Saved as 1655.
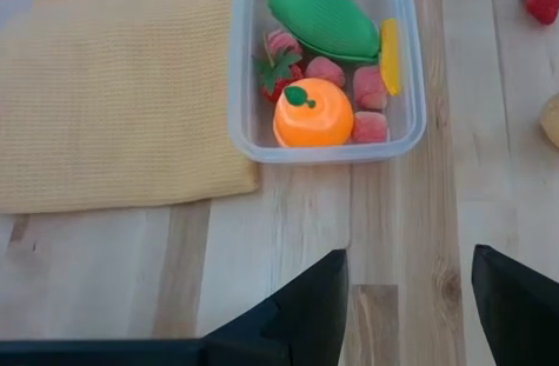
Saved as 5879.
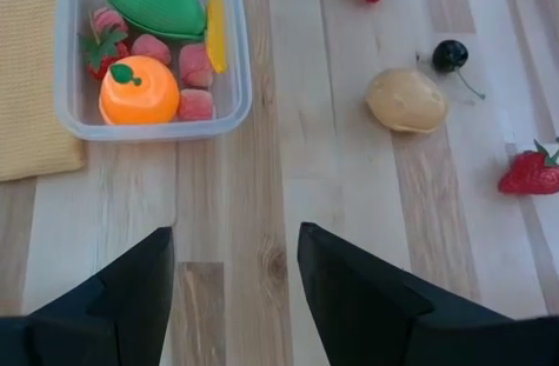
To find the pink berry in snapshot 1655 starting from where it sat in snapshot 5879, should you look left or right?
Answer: right
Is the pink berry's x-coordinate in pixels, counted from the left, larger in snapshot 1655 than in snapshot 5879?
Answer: yes
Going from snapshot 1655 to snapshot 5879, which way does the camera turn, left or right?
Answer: right
